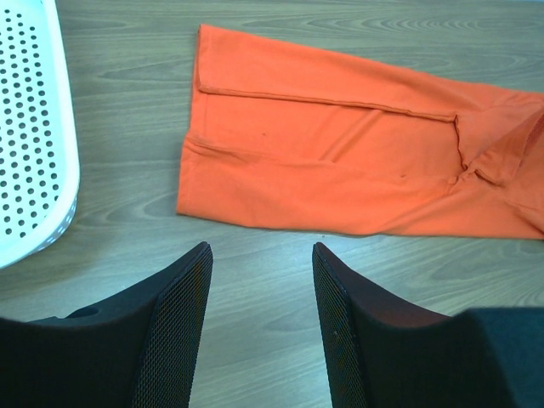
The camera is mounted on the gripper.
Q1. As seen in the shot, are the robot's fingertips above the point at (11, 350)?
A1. yep

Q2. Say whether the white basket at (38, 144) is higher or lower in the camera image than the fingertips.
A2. higher

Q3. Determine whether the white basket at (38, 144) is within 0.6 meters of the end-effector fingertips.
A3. yep

